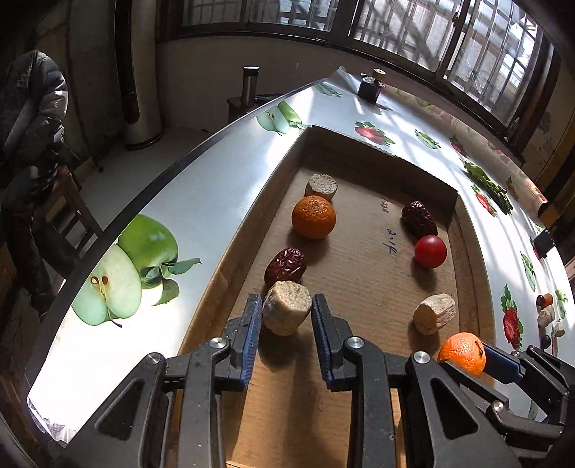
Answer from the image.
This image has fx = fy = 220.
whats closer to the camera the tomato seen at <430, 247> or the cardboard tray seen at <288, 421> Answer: The cardboard tray is nearer the lens.
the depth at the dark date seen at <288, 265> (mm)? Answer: Depth: 135 mm.
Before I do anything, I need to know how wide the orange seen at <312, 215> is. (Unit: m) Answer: Just about 0.032 m.
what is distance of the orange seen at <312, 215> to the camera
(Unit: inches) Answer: Roughly 6.0 in.
